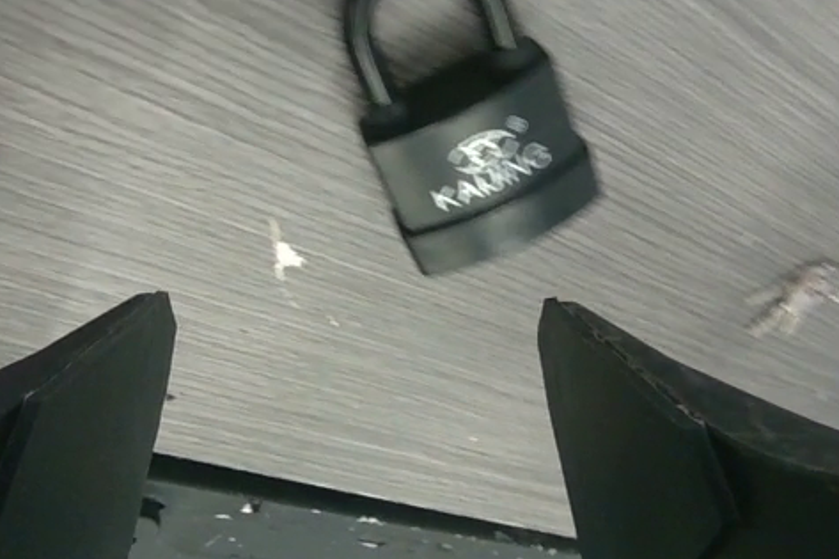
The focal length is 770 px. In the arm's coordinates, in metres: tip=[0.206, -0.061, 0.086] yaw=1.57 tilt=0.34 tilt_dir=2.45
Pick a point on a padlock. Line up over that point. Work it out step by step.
Padlock: pixel (479, 155)
Where the gripper would land: (293, 128)
Gap right in the image ≈ 0.044 m
Gap up in the image ≈ 0.002 m
Image right, in the arm's axes = (cos(yaw), sin(yaw)) = (cos(1.57), sin(1.57)) = (0.001, 1.000)
Image up, in the arm's axes = (-sin(yaw), cos(yaw)) = (-1.000, 0.001)
Move = gap right · image right + gap up · image up = 0.044 · (0.001, 1.000) + 0.002 · (-1.000, 0.001) = (-0.002, 0.044) m
New position = tip + move = (0.206, -0.061) + (-0.002, 0.044) = (0.204, -0.017) m
Length of the move = √((-0.002)² + 0.044²) = 0.044 m
Already lined up (within 0.02 m)? 0.044 ≥ 0.02, so no
